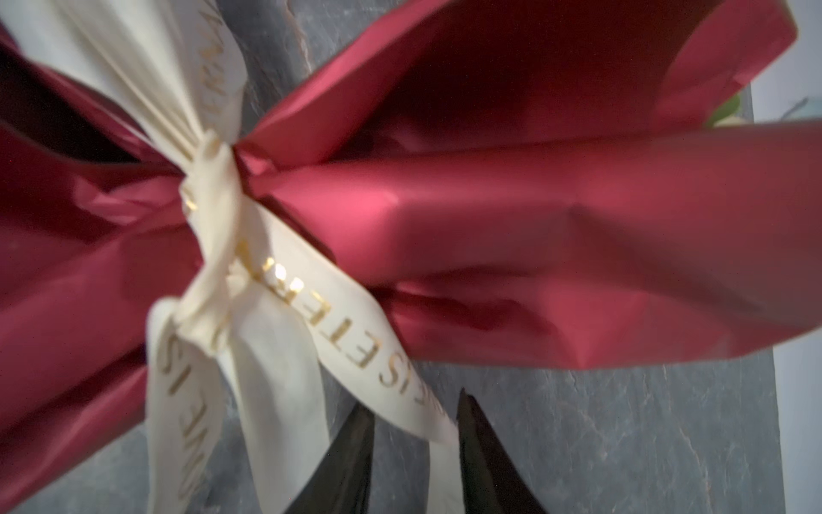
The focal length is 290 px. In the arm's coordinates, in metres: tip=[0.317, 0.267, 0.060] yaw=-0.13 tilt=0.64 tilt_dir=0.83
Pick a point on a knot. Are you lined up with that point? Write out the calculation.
Knot: pixel (209, 188)
Spot straight below the gripper: (412, 411)
Error right in the image ≈ -0.054 m
Error up in the image ≈ 0.061 m
Image right, in the arm's axes = (cos(yaw), sin(yaw)) = (cos(-0.13), sin(-0.13)) = (0.992, -0.130)
Image up, in the arm's axes = (-sin(yaw), cos(yaw)) = (0.130, 0.992)
Move = error right · image right + error up · image up = -0.054 · (0.992, -0.130) + 0.061 · (0.130, 0.992) = (-0.046, 0.068) m
Goal = tip + move = (0.317, 0.267) + (-0.046, 0.068) = (0.271, 0.335) m
Length of the move = √((-0.046)² + 0.068²) = 0.082 m
Lined up (within 0.02 m)? 0.082 ≥ 0.02, so no
